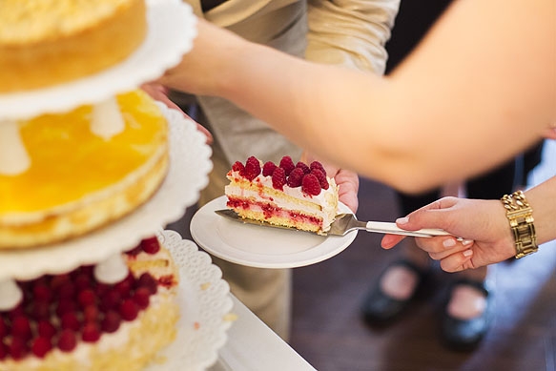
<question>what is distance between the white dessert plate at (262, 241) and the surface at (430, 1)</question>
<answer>73.4 cm</answer>
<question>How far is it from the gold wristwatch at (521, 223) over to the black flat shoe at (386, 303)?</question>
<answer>65.1 cm</answer>
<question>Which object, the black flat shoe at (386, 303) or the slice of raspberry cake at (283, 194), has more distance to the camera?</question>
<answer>The black flat shoe</answer>
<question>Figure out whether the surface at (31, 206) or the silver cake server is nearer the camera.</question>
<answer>The surface at (31, 206)</answer>
